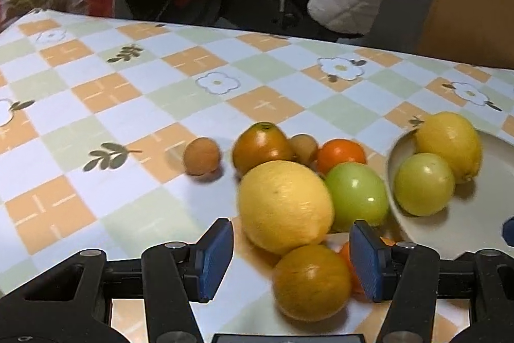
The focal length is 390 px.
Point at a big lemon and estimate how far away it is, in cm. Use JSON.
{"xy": [286, 206], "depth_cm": 21.0}
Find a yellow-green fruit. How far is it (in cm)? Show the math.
Location: (425, 183)
Edges: (424, 153), (424, 217)
Span in the image = 217 - 153 = 64 px
Actual span ≈ 4.7 cm
Depth = focal length · actual span / span in the image = 390 · 4.7 / 64 = 28.6 cm
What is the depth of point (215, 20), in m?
1.234
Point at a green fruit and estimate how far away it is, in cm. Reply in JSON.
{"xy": [358, 199], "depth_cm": 24.3}
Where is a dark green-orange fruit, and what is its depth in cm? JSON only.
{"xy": [312, 281], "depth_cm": 18.6}
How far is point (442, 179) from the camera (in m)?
0.264
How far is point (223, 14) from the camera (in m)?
1.248
